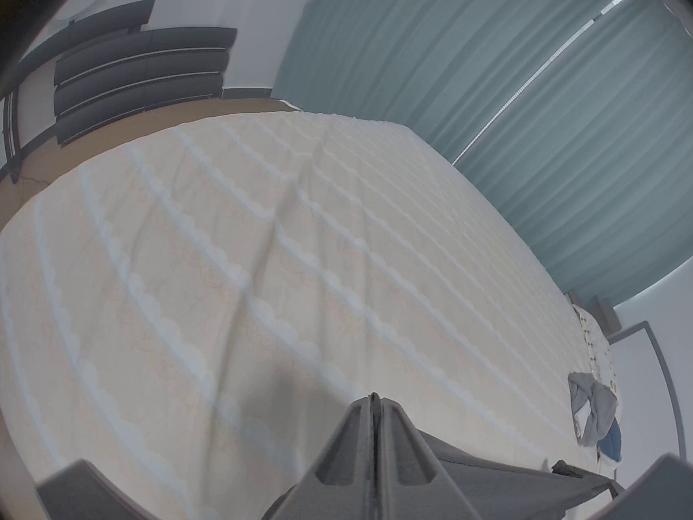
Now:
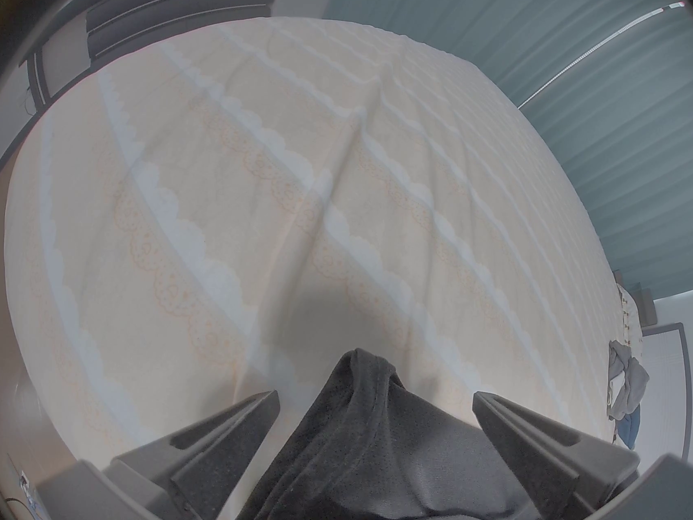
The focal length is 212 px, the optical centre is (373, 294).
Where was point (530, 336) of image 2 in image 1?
[443, 441]
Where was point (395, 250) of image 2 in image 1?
[281, 420]
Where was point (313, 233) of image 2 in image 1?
[211, 423]
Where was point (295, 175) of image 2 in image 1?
[192, 370]
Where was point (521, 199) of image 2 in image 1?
[438, 291]
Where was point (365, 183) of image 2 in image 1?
[251, 361]
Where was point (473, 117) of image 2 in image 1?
[389, 208]
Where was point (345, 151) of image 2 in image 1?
[232, 330]
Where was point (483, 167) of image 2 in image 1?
[390, 277]
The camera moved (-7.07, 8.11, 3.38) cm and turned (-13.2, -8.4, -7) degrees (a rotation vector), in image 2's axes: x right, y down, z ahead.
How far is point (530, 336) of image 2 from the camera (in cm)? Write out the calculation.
Match in image 1: (443, 441)
Lens distortion: too large to triangulate
Estimated depth ≈ 18.7 cm
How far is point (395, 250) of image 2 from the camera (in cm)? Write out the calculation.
Match in image 1: (281, 420)
Lens distortion: too large to triangulate
Estimated depth ≈ 13.3 cm
